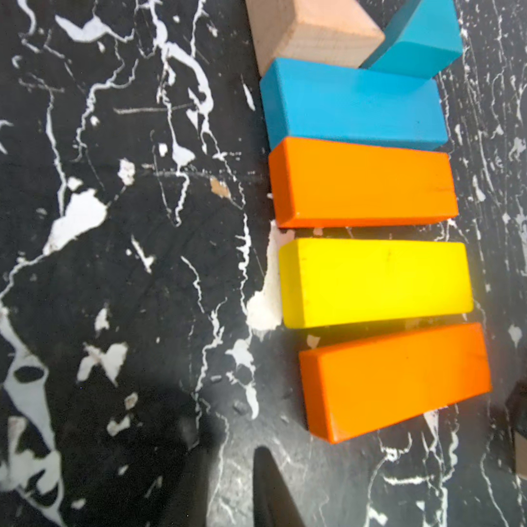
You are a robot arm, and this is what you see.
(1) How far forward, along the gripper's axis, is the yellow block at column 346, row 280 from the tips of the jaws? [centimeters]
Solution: 4.2 cm.
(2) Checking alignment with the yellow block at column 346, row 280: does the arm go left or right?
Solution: Right.
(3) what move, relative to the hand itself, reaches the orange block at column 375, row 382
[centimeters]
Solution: 5.1 cm right / 0.5 cm up / 2.6 cm forward.
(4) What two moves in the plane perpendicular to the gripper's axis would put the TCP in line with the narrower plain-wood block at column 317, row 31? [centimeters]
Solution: 3.0 cm right / 11.0 cm up.
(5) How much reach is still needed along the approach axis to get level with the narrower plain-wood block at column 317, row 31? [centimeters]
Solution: 7.6 cm.
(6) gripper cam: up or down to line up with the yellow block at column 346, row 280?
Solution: Up.
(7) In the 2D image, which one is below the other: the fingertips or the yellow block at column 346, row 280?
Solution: The fingertips.
